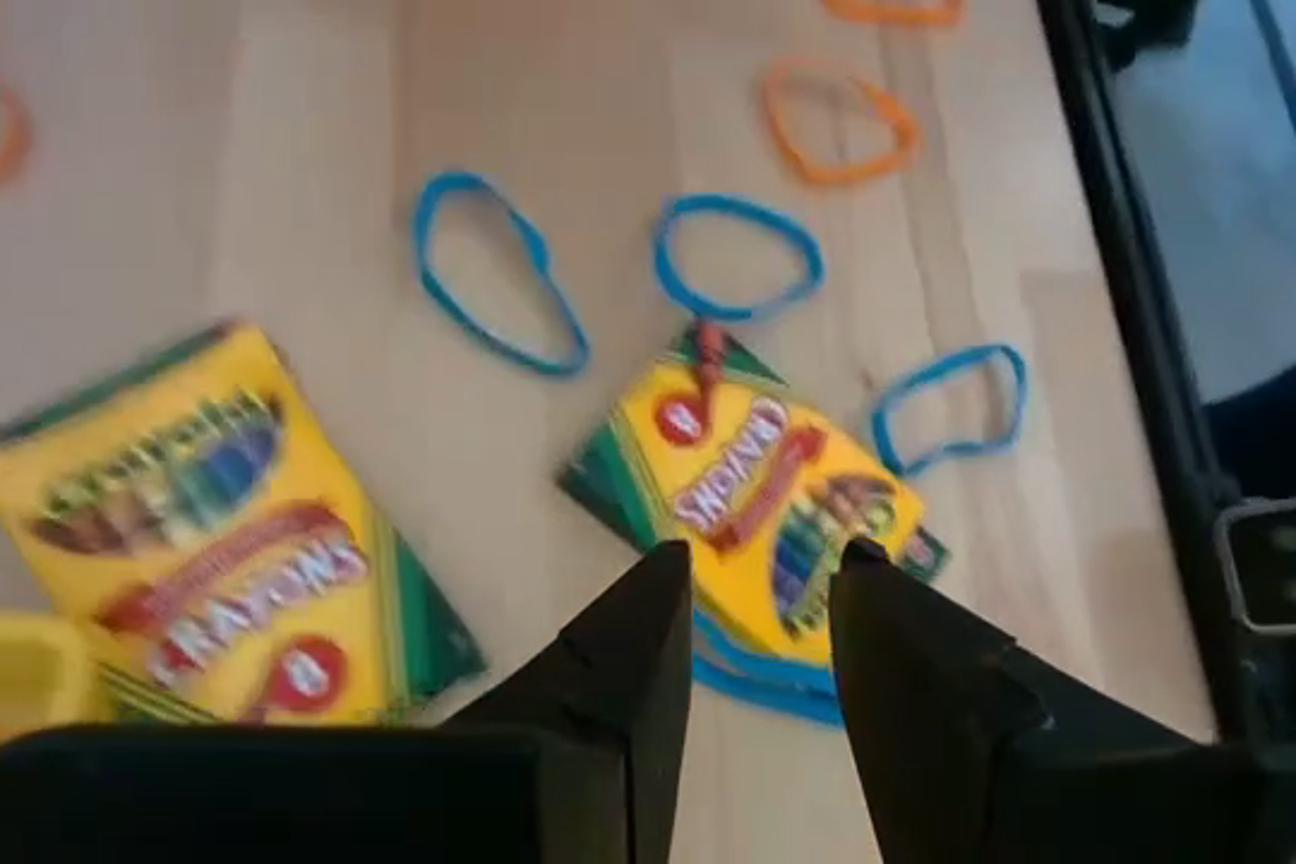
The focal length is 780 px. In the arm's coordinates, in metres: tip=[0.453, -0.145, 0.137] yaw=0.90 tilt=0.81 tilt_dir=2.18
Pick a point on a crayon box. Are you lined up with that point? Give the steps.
Crayon box: pixel (752, 500)
Where the gripper would land if lowered vertically: (592, 676)
Error right in the image: about 0.043 m
Error up in the image: about 0.051 m
Image right, in the arm's axes = (cos(yaw), sin(yaw)) = (cos(0.90), sin(0.90)) = (0.622, 0.783)
Image up, in the arm's axes = (-sin(yaw), cos(yaw)) = (-0.783, 0.622)
Move = error right * image right + error up * image up = 0.043 * (0.622, 0.783) + 0.051 * (-0.783, 0.622) = (-0.013, 0.065) m
Goal = tip + move = (0.453, -0.145) + (-0.013, 0.065) = (0.440, -0.080) m
Length of the move = sqrt((-0.013)^2 + 0.065^2) = 0.066 m
Lined up (within 0.02 m)? 0.066 >= 0.02, so no
